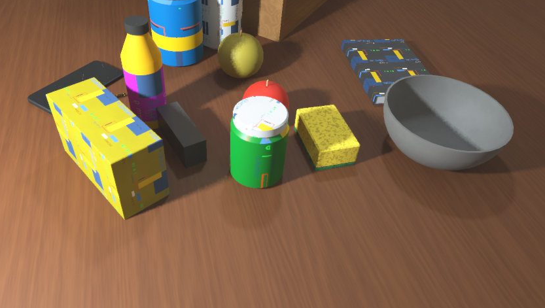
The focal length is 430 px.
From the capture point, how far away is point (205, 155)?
1.956 feet

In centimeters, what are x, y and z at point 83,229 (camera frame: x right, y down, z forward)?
(-22.4, 8.9, 50.5)

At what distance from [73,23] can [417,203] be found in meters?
0.73

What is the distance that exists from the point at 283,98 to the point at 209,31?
25.6 cm

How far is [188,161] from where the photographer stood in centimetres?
58.5

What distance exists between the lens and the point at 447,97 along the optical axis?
2.252 feet

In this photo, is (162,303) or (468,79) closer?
(162,303)

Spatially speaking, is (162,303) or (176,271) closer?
(162,303)

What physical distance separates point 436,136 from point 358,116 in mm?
127

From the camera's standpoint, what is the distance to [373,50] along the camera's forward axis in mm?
839

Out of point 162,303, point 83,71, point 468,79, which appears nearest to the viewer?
point 162,303

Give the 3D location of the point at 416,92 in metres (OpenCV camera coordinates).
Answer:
(0.232, -0.099, 0.687)

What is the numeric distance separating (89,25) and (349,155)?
59.6cm

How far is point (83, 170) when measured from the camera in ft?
1.85

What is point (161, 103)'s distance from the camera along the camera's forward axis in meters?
0.62

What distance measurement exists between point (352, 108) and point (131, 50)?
36.6 cm

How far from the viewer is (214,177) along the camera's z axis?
0.58 meters

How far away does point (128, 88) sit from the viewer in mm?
601

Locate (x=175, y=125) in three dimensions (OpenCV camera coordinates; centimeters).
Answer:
(-13.6, -4.0, 59.4)

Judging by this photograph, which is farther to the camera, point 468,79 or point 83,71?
point 468,79

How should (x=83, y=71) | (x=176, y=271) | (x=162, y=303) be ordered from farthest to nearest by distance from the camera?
(x=83, y=71), (x=176, y=271), (x=162, y=303)

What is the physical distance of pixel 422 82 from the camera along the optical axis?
2.232 feet

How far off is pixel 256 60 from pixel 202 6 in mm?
153
